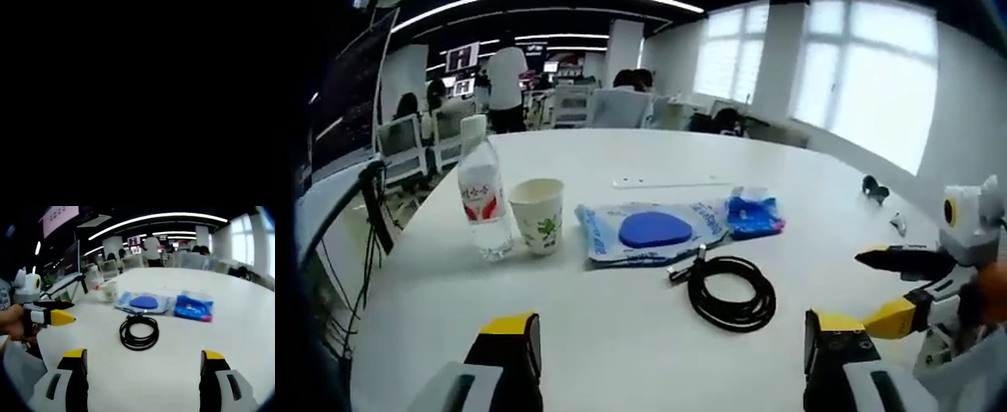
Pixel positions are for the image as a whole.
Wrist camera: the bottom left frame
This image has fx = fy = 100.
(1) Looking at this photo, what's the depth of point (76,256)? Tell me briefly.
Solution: Estimated at 484 millimetres.
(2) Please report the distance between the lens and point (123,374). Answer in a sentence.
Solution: It's roughly 166 millimetres from the lens.
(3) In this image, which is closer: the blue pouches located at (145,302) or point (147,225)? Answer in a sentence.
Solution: That's the blue pouches located at (145,302).
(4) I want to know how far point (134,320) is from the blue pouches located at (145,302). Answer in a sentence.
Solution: They're about 100 millimetres apart.
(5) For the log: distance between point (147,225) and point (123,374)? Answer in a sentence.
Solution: My estimate is 5549 millimetres.
